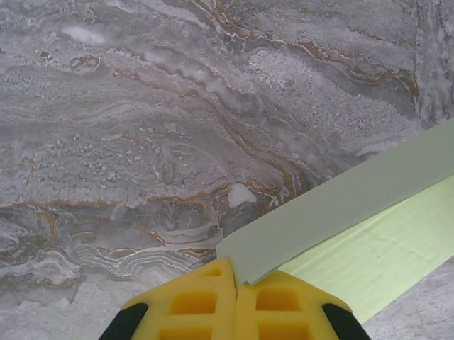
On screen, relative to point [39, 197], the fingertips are lower.
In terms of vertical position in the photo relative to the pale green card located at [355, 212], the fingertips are further down.
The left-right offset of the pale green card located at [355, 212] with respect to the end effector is 1.4 in to the right.
